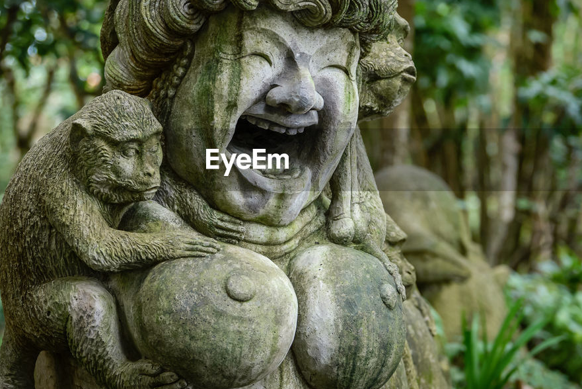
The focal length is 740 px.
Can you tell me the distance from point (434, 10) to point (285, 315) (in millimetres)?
4059

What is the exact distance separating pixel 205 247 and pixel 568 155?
5.93m

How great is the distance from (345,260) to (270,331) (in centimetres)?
29

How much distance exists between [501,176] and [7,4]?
470cm

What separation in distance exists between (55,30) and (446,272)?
260cm

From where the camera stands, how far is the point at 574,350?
4514 mm

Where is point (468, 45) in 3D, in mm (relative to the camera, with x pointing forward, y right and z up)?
(5487, 1333, 1116)

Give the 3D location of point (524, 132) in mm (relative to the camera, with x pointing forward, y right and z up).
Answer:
(7065, 2253, 596)

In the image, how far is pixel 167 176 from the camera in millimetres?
1859

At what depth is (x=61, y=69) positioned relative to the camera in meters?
7.46

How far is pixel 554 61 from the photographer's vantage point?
30.0 ft

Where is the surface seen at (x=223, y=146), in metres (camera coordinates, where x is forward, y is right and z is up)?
(1.75, -0.16, 0.11)

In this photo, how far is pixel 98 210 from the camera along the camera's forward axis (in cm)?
170

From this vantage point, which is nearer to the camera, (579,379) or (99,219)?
(99,219)

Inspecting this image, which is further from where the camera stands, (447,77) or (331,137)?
(447,77)

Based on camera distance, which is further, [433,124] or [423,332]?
[433,124]

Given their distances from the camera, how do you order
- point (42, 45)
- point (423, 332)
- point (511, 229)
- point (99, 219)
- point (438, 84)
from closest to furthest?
point (99, 219) → point (423, 332) → point (42, 45) → point (438, 84) → point (511, 229)

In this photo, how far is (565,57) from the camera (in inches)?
397

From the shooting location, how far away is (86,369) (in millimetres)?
1724

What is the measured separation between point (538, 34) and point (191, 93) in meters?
5.37

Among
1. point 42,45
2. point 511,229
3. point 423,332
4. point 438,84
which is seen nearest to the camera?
point 423,332

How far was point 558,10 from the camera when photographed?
5.90 m

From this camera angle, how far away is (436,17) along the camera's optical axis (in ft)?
17.2
